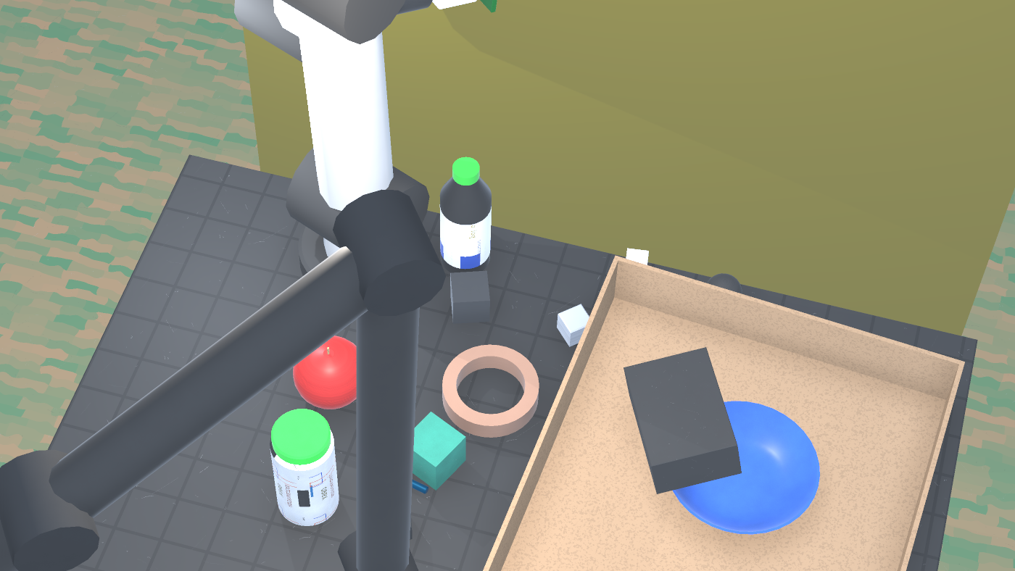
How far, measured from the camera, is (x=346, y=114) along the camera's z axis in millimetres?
2085

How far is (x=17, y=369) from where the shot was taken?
9.991 feet

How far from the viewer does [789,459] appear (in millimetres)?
2206

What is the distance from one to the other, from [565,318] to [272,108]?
0.62 metres

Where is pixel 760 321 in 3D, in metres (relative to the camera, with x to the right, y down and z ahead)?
(0.282, 0.040, 2.279)

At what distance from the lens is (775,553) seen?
2154mm

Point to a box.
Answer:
(682,420)

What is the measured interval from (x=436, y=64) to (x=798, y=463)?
0.70m

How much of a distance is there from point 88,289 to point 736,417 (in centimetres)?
128.2

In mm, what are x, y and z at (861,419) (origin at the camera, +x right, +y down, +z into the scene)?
(391, 148, 2254)

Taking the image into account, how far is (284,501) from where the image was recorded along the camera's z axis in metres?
2.13

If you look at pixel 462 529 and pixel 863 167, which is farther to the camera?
pixel 863 167

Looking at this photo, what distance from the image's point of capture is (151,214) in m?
3.22

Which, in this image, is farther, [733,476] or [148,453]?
[733,476]

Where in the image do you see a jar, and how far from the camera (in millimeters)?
(304, 467), 2064 millimeters

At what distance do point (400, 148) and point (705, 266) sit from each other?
433 millimetres

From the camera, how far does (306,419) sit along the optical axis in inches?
81.75

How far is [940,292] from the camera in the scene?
8.608 ft

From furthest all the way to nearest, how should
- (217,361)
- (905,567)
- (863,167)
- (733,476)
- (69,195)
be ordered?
(69,195)
(863,167)
(733,476)
(905,567)
(217,361)
